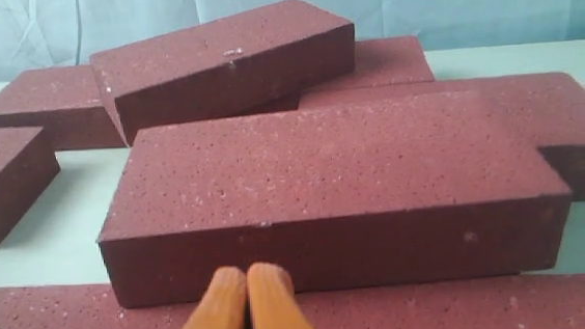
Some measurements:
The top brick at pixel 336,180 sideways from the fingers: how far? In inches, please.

Around 1.9 inches to the right.

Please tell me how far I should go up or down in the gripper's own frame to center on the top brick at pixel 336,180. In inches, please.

Shift 1.3 inches down.

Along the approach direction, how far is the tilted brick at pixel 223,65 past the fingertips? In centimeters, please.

About 34.5 centimeters along the axis.

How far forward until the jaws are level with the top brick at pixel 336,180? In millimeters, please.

It's 160 millimeters.

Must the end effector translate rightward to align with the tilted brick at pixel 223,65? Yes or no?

no

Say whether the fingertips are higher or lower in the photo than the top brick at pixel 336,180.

In the photo, the fingertips appear lower than the top brick at pixel 336,180.

